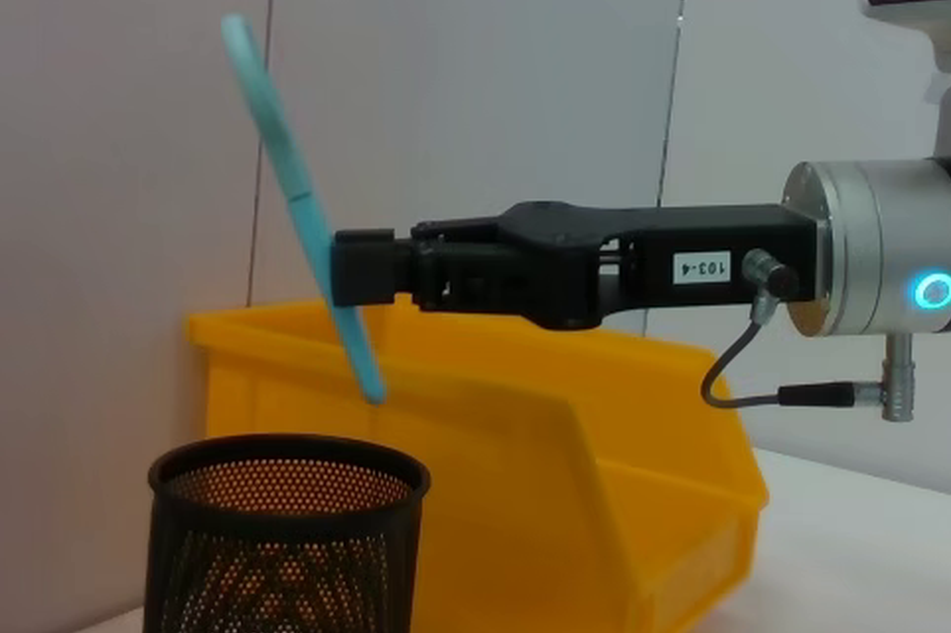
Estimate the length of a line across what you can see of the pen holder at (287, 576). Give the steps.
Actual span: about 7.6 cm
Edge pixels: (147, 573), (415, 586)
Apparent span = sqrt((415 - 147)^2 + (586 - 573)^2) = 268 px
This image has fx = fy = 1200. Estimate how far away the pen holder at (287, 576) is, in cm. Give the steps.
Distance = focal length * actual span / apparent span = 1200 * 7.6 / 268 = 34.0 cm
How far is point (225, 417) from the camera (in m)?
0.507
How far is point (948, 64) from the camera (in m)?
0.422
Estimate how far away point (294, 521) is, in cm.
32.7
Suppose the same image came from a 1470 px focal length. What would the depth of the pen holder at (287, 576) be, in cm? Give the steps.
Distance = focal length * actual span / apparent span = 1470 * 7.6 / 268 = 41.7 cm
